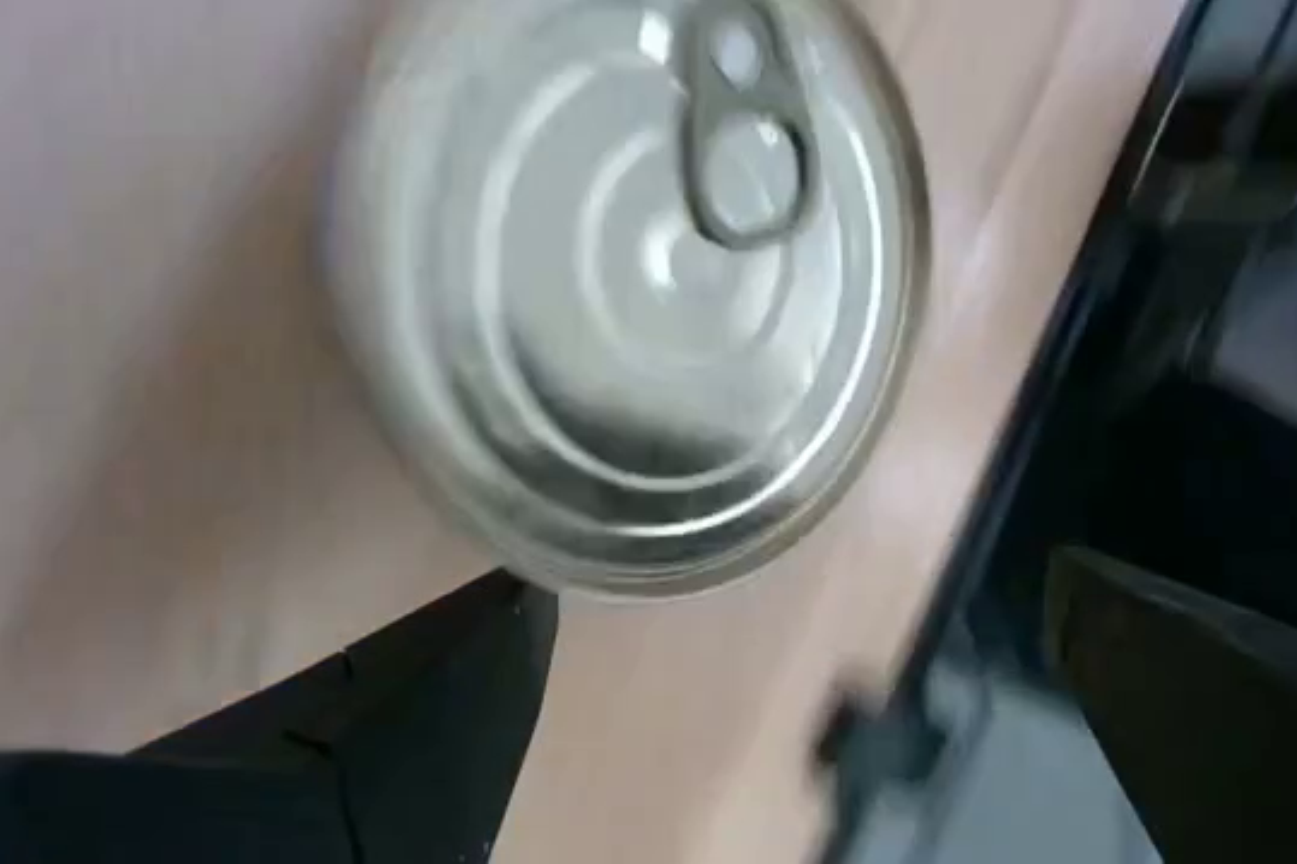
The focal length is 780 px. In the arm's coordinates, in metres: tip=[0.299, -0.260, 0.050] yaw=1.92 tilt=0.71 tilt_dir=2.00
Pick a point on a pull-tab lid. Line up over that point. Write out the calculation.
Pull-tab lid: at (629, 239)
Going straight down, the gripper lands at: (622, 489)
Offset right in the picture ≈ -0.001 m
Offset up in the picture ≈ 0.044 m
Picture right, in the arm's axes = (cos(yaw), sin(yaw)) = (cos(1.92), sin(1.92)) = (-0.342, 0.940)
Picture up, in the arm's axes = (-sin(yaw), cos(yaw)) = (-0.940, -0.342)
Move = offset right × picture right + offset up × picture up = -0.001 × (-0.342, 0.940) + 0.044 × (-0.940, -0.342) = (-0.041, -0.016) m
Target = tip + move = (0.299, -0.260) + (-0.041, -0.016) = (0.258, -0.276) m
Length of the move = √((-0.041)² + (-0.016)²) = 0.044 m
Lined up to begin with (within 0.02 m)? 0.044 ≥ 0.02, so no
